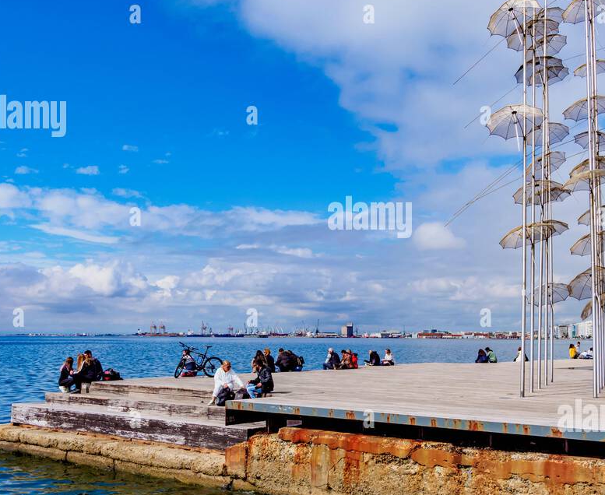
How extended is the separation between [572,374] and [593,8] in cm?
1459

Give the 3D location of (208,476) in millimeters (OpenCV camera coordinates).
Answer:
(-2282, 5652, 16165)

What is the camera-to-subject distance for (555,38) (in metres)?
20.0

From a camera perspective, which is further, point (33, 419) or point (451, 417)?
point (33, 419)

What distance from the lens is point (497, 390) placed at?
1894 cm

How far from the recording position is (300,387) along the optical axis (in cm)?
1974

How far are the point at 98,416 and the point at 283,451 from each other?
699cm

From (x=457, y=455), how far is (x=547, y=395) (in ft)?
19.5

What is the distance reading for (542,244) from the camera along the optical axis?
20.1 metres

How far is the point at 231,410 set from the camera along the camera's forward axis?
1688cm

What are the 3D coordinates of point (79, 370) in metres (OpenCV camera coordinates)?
(-7.32, 4.07, 22.22)

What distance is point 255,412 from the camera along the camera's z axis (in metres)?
16.8

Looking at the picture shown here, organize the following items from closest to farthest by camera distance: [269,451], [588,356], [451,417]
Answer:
[451,417]
[269,451]
[588,356]

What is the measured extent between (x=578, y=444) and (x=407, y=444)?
3402mm

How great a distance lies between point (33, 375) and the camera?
60.3m

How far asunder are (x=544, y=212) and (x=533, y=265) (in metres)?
2.87

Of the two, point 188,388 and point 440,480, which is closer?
point 440,480

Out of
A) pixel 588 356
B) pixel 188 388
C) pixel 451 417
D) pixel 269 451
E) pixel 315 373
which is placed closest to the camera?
pixel 451 417

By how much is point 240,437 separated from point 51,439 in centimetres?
718

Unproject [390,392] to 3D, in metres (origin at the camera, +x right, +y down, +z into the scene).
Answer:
(2.48, 4.08, 17.89)

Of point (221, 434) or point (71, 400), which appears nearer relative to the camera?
point (221, 434)

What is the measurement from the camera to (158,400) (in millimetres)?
18992

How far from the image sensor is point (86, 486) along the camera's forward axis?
17.0 meters
